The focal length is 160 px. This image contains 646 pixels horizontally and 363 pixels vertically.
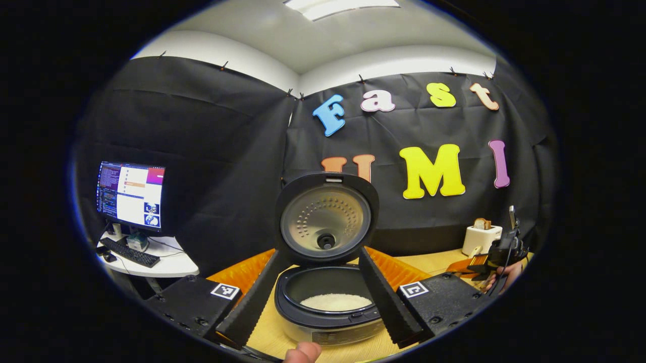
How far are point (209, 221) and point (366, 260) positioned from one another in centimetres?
84.5

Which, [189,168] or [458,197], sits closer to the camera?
[458,197]

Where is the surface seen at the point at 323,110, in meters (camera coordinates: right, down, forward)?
(0.012, -0.554, 0.972)

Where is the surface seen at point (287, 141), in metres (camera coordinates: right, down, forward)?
(-0.230, -0.315, 1.033)

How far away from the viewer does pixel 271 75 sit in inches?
48.20

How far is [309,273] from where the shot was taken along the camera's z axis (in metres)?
0.290

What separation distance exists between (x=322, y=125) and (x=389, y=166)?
52.0cm

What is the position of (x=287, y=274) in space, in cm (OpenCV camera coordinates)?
(-6.8, 21.1, 27.1)

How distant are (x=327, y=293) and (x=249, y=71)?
1.784 meters

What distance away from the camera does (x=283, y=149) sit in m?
1.034

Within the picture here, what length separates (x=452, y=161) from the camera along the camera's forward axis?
55.6cm

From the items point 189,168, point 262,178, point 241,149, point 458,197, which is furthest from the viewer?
point 262,178

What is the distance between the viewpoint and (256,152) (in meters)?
0.884

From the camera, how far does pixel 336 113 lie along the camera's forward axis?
923 millimetres

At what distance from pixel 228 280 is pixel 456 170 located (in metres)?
0.844

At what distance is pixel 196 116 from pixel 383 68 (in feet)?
4.990

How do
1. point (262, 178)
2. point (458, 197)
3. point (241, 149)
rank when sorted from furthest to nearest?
point (262, 178) → point (241, 149) → point (458, 197)

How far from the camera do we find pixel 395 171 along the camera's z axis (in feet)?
2.338

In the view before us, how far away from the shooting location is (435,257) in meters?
0.523

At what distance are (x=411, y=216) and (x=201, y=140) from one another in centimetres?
110.8

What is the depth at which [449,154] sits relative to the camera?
565mm

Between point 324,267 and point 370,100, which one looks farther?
point 370,100

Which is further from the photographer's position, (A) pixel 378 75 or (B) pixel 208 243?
(A) pixel 378 75
